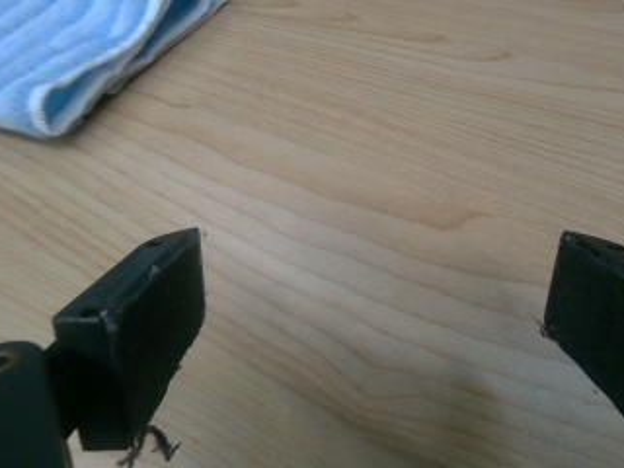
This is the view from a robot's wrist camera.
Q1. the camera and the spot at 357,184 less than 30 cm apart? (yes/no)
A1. Yes.

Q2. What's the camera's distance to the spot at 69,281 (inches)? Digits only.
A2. 5.8

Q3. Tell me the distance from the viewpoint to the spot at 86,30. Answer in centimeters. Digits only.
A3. 20.3

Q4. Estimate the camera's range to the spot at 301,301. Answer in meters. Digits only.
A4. 0.137

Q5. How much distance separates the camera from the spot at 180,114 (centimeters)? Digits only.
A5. 19.1

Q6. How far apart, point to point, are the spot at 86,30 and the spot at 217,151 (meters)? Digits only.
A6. 0.095

